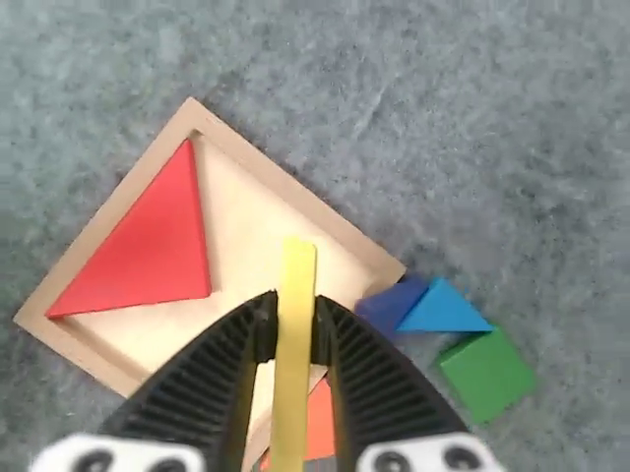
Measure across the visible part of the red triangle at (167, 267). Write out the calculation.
Real size ≈ 4.9 cm
Opposite edges: (116, 226), (205, 297)
Size in the image = sqrt((205 - 116)^2 + (297 - 226)^2) = 114 px
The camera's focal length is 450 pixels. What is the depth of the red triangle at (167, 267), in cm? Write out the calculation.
Depth = focal length * real size / size in the image = 450 * 4.9 / 114 = 19.3 cm
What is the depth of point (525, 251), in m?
0.218
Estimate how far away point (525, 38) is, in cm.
21.4
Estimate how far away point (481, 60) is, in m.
0.213
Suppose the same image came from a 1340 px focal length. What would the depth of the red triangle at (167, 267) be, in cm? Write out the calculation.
Depth = focal length * real size / size in the image = 1340 * 4.9 / 114 = 57.6 cm
